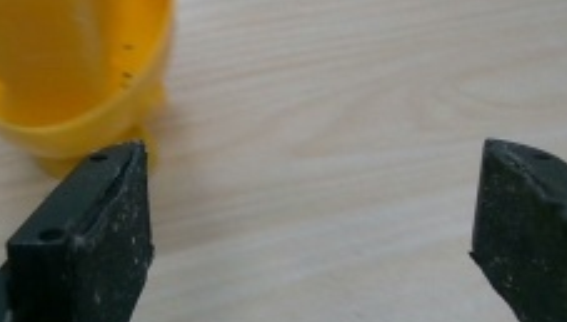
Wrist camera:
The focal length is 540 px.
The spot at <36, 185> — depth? 20 cm.
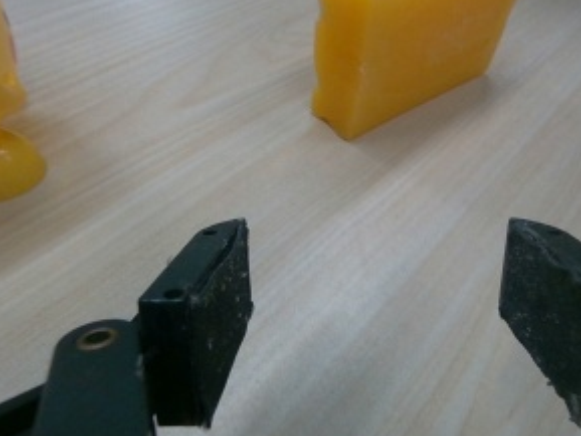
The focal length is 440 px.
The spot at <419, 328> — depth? 14 cm.
